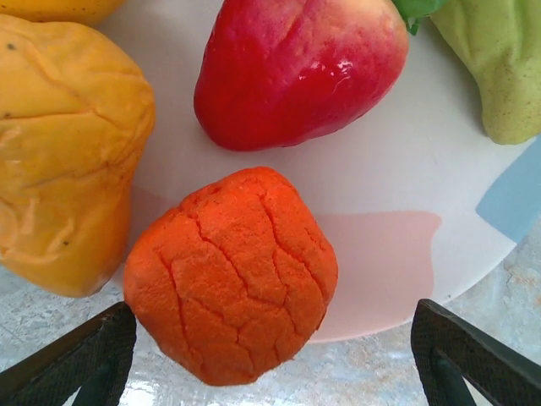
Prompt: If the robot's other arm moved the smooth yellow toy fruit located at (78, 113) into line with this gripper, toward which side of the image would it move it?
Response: Right.

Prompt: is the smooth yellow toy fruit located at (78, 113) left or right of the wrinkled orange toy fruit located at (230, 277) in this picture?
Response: Left.

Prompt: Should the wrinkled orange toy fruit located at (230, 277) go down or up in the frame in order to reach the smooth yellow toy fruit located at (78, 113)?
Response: Up.

